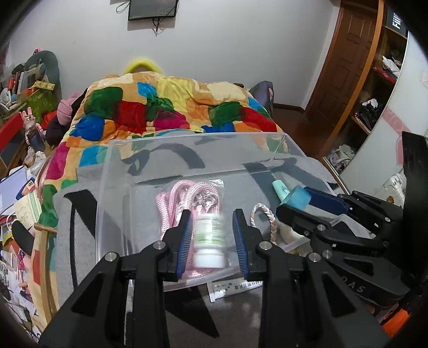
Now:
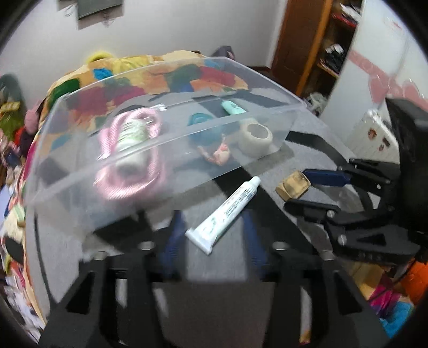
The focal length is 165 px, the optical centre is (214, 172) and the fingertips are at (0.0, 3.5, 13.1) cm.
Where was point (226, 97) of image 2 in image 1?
[275, 169]
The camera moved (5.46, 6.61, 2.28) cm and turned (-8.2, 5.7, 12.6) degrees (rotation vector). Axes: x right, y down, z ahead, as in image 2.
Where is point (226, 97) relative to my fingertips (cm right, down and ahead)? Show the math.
Match in image 1: (275, 169)
Lens distortion: too large to triangulate
Depth ≈ 26.2 cm
Right of the camera ≈ 2.2 cm
Down from the camera ≈ -13.1 cm
From the fingertips = (right, down, depth) - fingertips = (2.2, -13.1, 26.2) - (0.0, 3.5, 13.1) = (2.2, -16.6, 13.1) cm
Would the fingertips close on that exact spot? no
